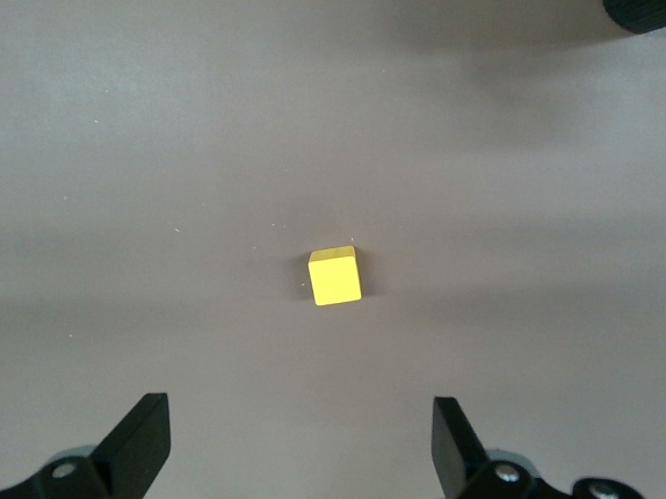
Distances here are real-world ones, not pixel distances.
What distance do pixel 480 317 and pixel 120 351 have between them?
0.443 metres

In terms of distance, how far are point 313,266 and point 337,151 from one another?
0.423 feet

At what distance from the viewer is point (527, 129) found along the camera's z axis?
0.480 metres

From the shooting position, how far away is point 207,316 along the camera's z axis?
0.541 meters

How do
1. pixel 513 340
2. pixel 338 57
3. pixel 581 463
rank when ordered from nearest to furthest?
pixel 338 57
pixel 513 340
pixel 581 463

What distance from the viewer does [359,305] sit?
21.02 inches

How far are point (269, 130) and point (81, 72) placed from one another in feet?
0.684

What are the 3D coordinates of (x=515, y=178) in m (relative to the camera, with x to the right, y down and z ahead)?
(0.202, -0.079, 0.493)

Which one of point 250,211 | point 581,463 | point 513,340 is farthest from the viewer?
point 581,463

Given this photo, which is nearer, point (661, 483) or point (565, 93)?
point (565, 93)

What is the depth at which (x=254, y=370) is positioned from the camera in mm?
558

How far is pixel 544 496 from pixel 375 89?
1.423ft

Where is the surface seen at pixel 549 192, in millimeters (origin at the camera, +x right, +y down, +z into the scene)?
(241, -64, 496)

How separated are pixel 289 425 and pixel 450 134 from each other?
0.406 metres

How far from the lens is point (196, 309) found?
0.539 meters

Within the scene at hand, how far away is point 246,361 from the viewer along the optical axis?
1.821 ft

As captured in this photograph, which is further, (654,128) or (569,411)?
(569,411)

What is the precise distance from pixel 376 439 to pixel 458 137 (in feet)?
1.270

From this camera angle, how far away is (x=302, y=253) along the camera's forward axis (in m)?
0.519

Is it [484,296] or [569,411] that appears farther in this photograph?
[569,411]

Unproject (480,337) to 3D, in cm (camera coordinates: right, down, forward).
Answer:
(17.8, 10.6, 54.1)

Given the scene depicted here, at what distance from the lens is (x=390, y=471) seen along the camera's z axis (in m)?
0.592

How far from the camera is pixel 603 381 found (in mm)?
553
